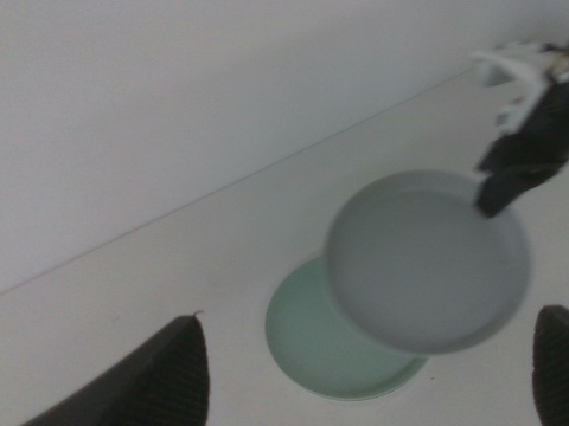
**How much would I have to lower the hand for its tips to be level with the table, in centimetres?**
I'd estimate 40.5 cm.

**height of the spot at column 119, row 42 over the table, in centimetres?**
Its height is 24.2 cm.

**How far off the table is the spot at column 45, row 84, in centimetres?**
Its height is 22.7 cm.

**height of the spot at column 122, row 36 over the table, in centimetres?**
Its height is 24.7 cm.

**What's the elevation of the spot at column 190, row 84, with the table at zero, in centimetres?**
Its height is 16.9 cm.

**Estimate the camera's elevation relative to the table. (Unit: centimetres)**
The camera is at 51.1 cm.

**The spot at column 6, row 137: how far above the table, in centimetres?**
Its height is 18.9 cm.

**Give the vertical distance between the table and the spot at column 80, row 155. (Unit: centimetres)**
It's 13.6 cm up.

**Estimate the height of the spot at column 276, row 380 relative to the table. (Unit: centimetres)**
It's 0.0 cm up.

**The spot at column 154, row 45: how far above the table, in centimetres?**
Its height is 22.7 cm.

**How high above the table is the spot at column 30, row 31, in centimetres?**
It's 28.0 cm up.

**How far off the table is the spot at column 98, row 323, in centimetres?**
It's 0.0 cm up.

